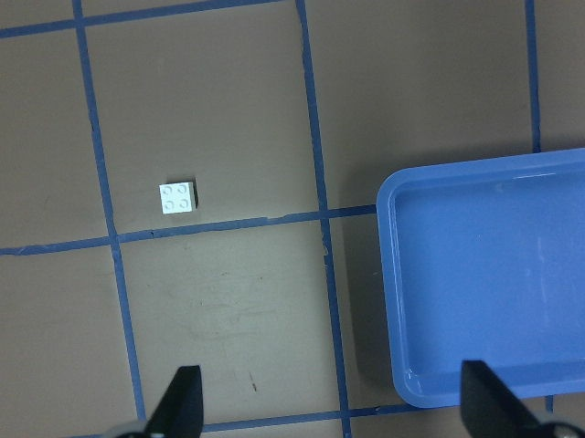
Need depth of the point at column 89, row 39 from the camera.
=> 462 millimeters
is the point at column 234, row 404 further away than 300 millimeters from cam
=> Yep
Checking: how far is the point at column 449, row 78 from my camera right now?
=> 459 millimeters
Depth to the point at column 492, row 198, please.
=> 470 millimeters
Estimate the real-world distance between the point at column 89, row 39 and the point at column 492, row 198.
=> 476 millimeters
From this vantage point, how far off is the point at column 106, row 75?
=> 466 millimeters
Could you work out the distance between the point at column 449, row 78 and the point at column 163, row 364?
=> 459 millimeters
